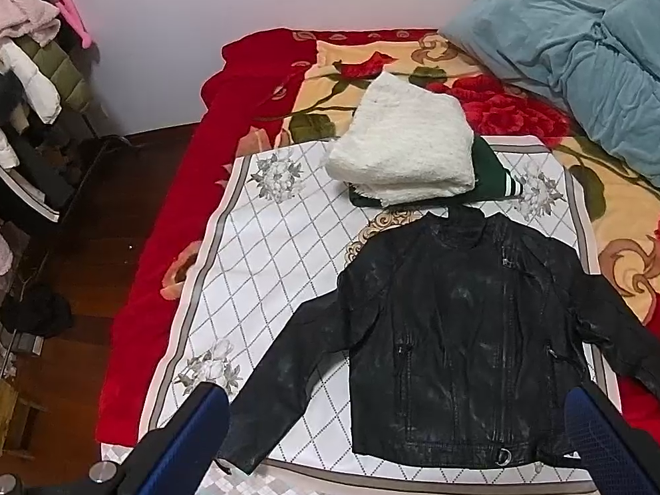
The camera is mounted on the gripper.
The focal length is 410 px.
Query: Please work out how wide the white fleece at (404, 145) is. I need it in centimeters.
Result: Roughly 27.4cm.
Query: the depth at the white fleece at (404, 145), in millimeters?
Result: Around 770mm.
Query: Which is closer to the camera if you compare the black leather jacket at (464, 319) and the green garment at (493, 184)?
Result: The black leather jacket is nearer the lens.
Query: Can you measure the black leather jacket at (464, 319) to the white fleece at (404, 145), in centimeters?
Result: Around 34.8cm.
